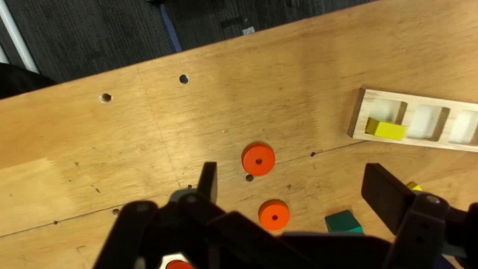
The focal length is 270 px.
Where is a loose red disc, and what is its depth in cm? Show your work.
Location: (263, 157)
Endpoints: (258, 141), (258, 176)
Span in the image = 176 − 141 = 35 px
Actual span ≈ 3.9 cm
Depth = focal length × actual span / span in the image = 270 × 3.9 / 35 = 30.1 cm
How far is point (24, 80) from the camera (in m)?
0.985
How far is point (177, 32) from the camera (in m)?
1.099
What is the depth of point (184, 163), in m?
0.307
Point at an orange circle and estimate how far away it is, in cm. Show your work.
Location: (279, 214)
Endpoints: (258, 215), (289, 215)
Span in the image = 289 − 258 = 31 px
Actual span ≈ 3.8 cm
Depth = focal length × actual span / span in the image = 270 × 3.8 / 31 = 33.1 cm
